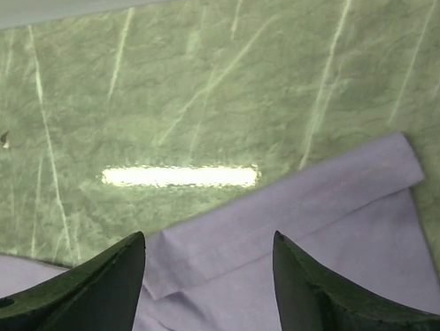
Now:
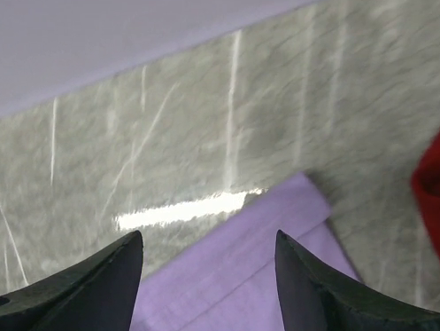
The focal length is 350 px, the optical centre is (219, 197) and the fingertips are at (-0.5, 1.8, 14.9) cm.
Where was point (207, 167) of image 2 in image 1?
[291, 111]
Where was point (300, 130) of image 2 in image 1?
[403, 90]
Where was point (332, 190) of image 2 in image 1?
[423, 157]
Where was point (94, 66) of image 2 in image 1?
out of view
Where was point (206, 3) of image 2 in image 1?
out of view
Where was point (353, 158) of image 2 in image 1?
out of view
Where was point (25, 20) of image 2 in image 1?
out of view
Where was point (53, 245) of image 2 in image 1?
[97, 165]
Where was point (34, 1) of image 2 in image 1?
out of view
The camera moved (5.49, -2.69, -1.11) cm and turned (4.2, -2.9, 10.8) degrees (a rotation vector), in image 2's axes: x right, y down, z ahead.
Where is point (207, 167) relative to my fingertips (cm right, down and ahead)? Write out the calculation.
In image 1: (291, 111)
Lens distortion: small
Corrected for the turn = (291, 111) rotated by (-4.2, 2.9, -10.8) degrees = (293, 123)
Disparity in x = 293 - 207 = 86 px
Pixels from centre = 293 - 219 = 74 px
Depth = (focal length * move right - pixels from centre * move ahead) / disparity = (350 * 5.49 - 74 * (-1.11)) / 86 = (1921.5 - (-82.14)) / 86 = 2003.64 / 86 = 23.3 cm
Right of the camera = (x - centre x) * depth / focal length = (207 - 219) * 23.3 / 350 = -0.8 cm
Down from the camera = (y - centre y) * depth / focal length = (167 - 197) * 23.3 / 350 = -2.0 cm
From the fingertips = (right, down, depth) - fingertips = (-0.8, -2.0, 23.3) - (-0.5, 1.8, 14.9) = (-0.3, -3.8, 8.4) cm
Between the fingers? no
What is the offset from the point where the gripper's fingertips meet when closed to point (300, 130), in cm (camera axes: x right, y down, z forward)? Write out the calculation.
In image 1: (403, 90)
Lens distortion: small
Corrected for the turn = (403, 90) rotated by (-4.2, 2.9, -10.8) degrees = (400, 81)
Disparity in x = 400 - 300 = 100 px
Pixels from centre = 400 - 219 = 181 px
Depth = (focal length * move right - pixels from centre * move ahead) / disparity = (350 * 5.49 - 181 * (-1.11)) / 100 = (1921.5 - (-200.91)) / 100 = 2122.41 / 100 = 21.2 cm
Right of the camera = (x - centre x) * depth / focal length = (300 - 219) * 21.2 / 350 = 4.9 cm
Down from the camera = (y - centre y) * depth / focal length = (130 - 197) * 21.2 / 350 = -4.1 cm
From the fingertips = (right, down, depth) - fingertips = (4.9, -4.1, 21.2) - (-0.5, 1.8, 14.9) = (5.4, -5.9, 6.3) cm
Between the fingers? no
